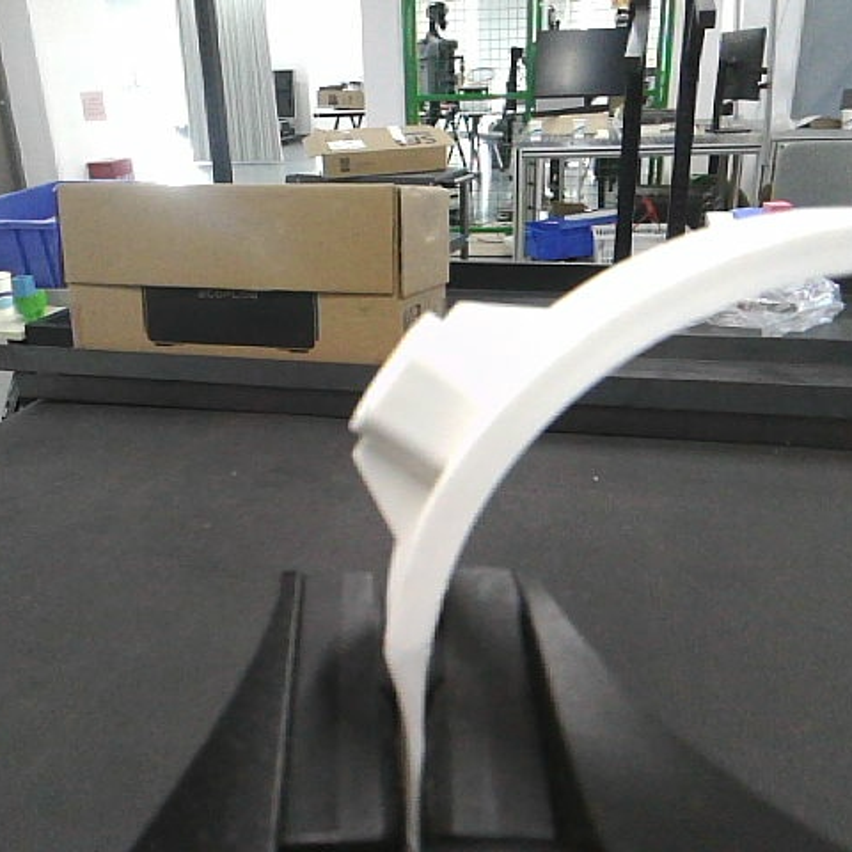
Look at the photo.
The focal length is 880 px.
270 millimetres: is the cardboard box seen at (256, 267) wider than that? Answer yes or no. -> No
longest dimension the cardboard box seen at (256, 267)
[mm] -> My estimate is 494 millimetres.
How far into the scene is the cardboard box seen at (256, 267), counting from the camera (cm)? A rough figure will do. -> Depth: 107 centimetres.
